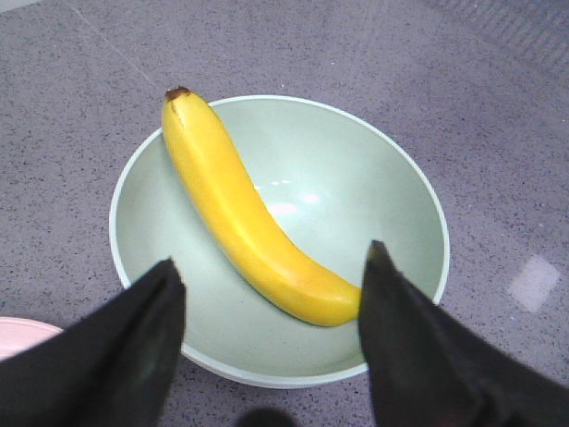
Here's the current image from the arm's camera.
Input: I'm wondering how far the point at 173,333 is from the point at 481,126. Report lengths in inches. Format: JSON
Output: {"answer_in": 18.4}
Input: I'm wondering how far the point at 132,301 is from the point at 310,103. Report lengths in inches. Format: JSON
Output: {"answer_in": 10.0}
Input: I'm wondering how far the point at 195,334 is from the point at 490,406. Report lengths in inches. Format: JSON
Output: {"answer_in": 8.8}
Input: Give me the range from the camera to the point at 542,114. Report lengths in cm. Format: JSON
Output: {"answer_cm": 51.4}
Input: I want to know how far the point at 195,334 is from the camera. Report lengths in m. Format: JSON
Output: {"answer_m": 0.271}
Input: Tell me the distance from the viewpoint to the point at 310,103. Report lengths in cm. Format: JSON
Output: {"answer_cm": 32.1}
